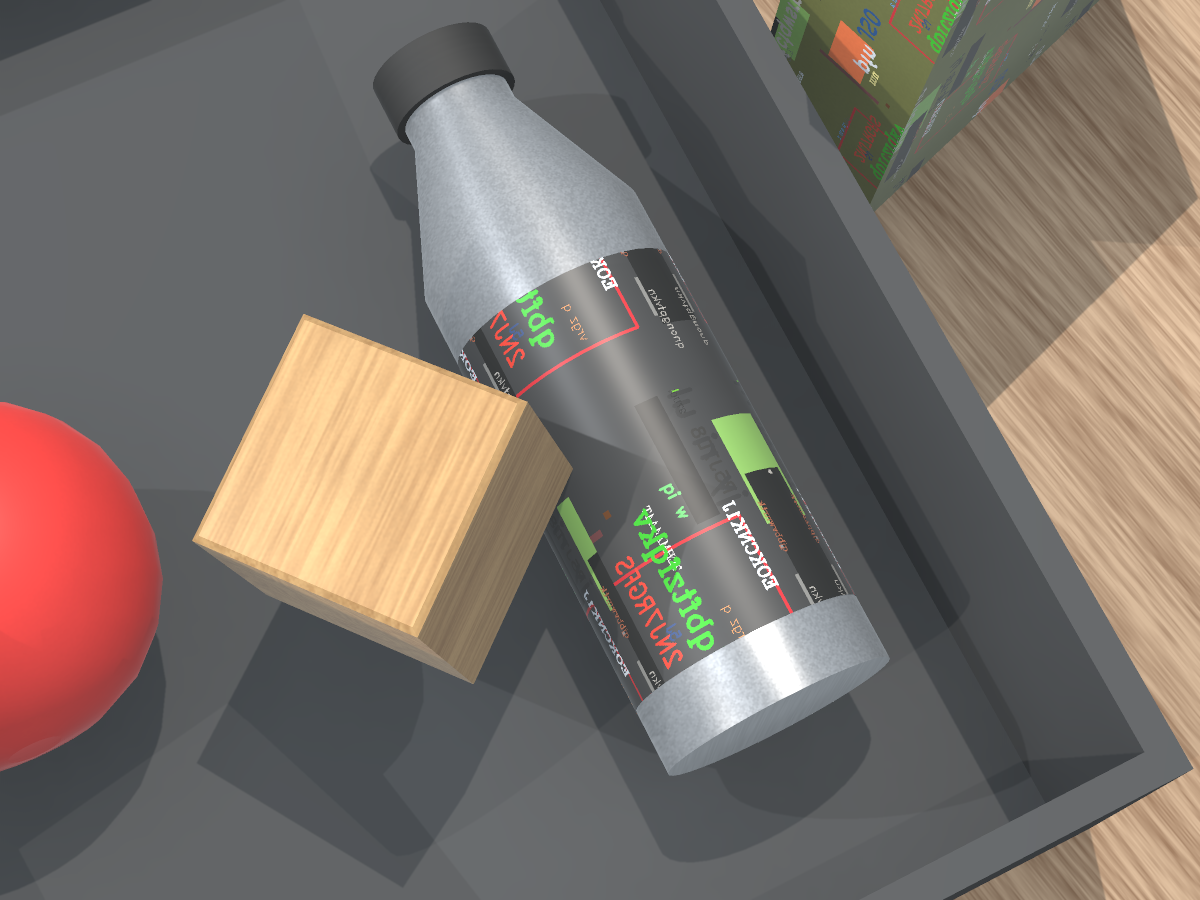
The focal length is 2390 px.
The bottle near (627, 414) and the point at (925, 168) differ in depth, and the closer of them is the bottle near (627, 414).
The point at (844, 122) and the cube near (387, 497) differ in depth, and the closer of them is the cube near (387, 497).
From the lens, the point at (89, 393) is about 550 millimetres away.
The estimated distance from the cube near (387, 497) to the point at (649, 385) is 72 millimetres.
